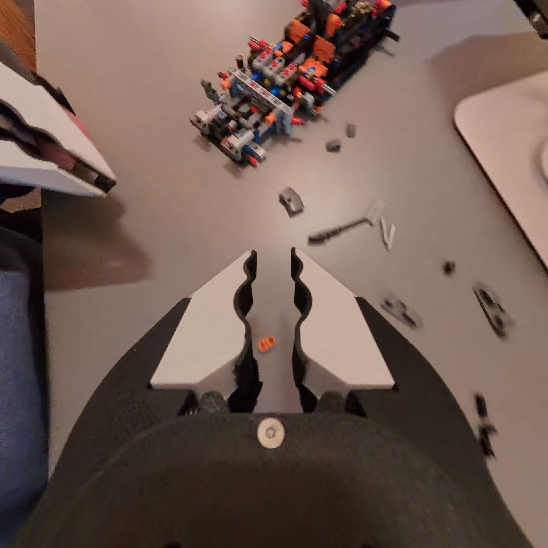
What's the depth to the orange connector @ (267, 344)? approx. 19.6 cm
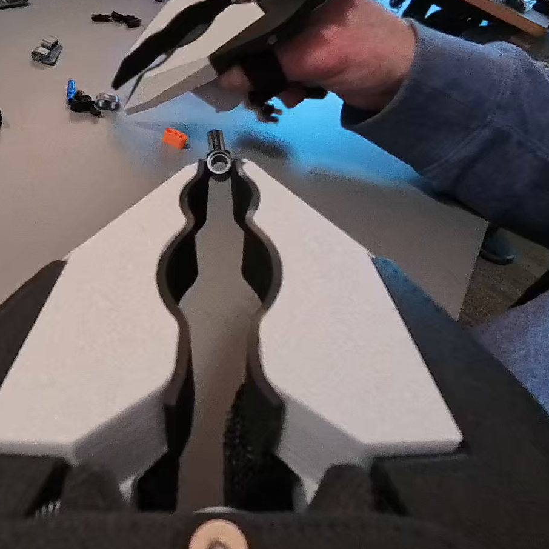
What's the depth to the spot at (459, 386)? approx. 7.6 cm
